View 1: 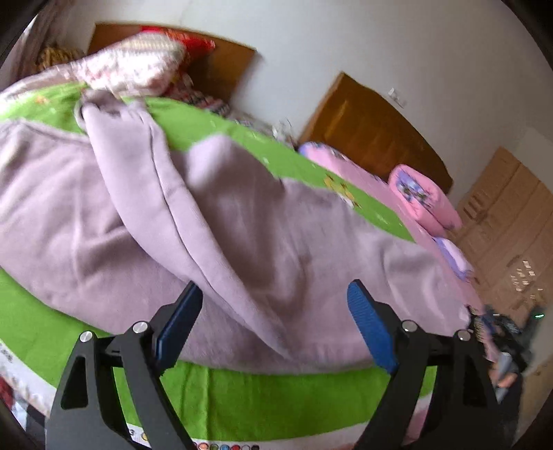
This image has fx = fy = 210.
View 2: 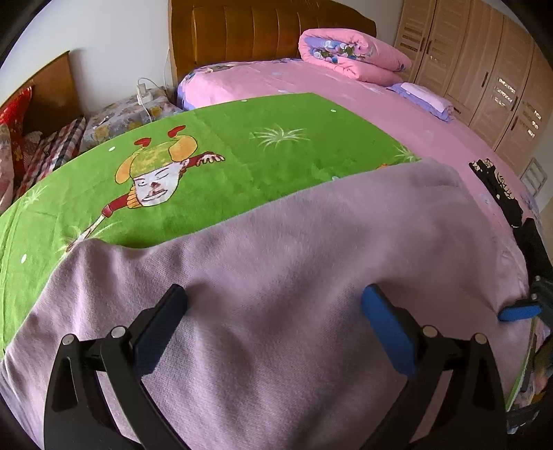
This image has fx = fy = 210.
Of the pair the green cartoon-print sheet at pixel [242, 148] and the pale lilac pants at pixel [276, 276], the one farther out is the green cartoon-print sheet.
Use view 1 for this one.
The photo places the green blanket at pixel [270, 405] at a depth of 0.102 m.
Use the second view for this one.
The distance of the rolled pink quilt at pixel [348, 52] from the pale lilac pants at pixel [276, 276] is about 1.207 m.
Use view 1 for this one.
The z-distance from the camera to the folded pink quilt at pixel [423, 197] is 1.209 m.
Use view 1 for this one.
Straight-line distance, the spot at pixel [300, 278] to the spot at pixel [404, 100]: 1.859 m.
